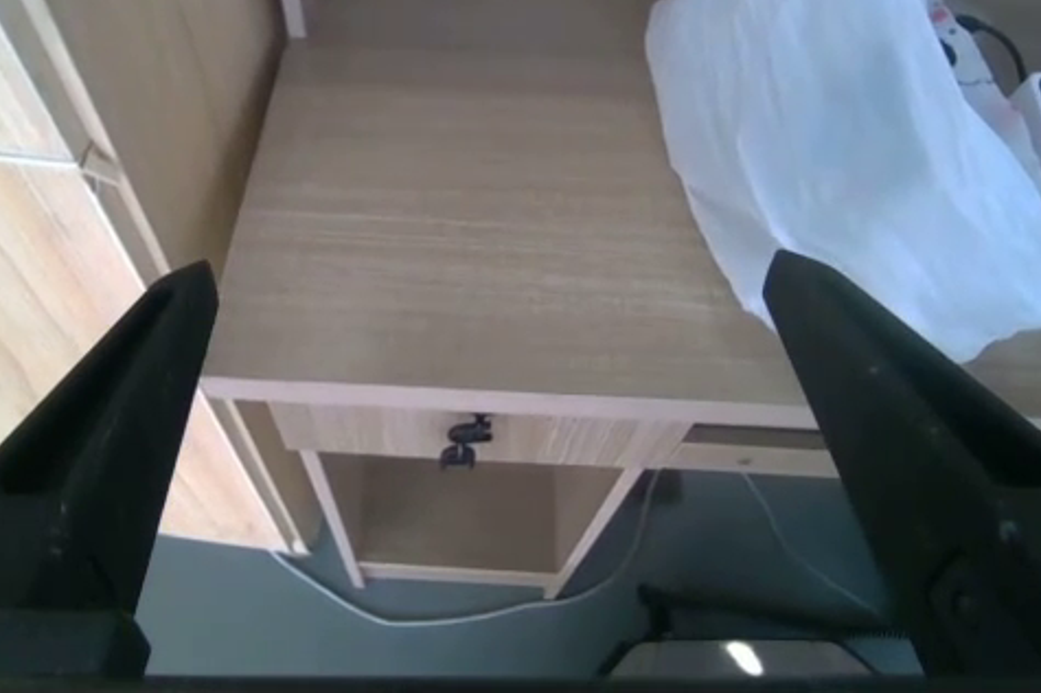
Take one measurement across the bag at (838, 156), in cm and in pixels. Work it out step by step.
Actual span ≈ 22.6 cm
Opposite edges: (701, 231), (987, 77)
Span in pixels = √((987 - 701)² + (231 - 77)²) = 325 px
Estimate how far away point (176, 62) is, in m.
0.451
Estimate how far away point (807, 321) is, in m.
0.119
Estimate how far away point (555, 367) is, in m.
0.432
